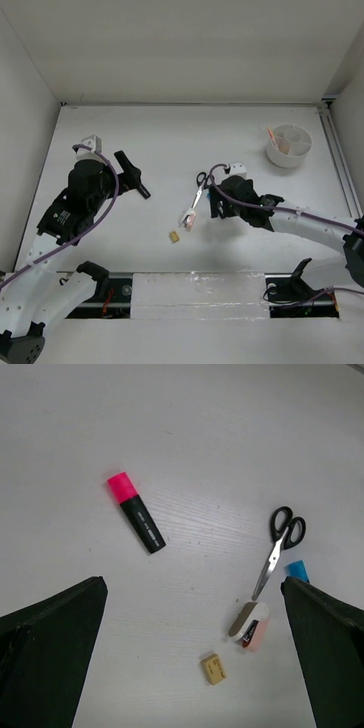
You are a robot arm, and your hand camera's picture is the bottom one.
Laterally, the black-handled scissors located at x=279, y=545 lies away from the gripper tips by 12 centimeters to the right.
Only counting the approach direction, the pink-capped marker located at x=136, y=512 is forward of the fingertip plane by 18 centimeters.
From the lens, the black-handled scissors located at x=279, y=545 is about 46 centimeters away.
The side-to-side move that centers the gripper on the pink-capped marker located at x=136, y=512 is 8 centimeters to the left.
